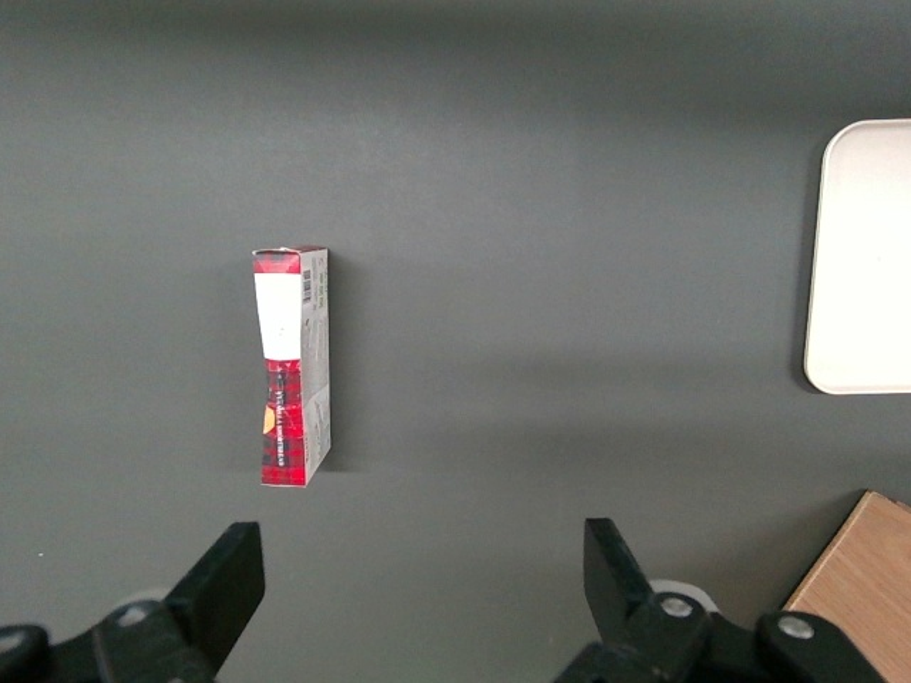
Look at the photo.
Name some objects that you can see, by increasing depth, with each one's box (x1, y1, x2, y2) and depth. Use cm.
- red and white box: [253, 246, 330, 487], 43.7 cm
- brown wooden block: [784, 492, 911, 683], 54.5 cm
- white tray: [804, 120, 911, 394], 54.7 cm

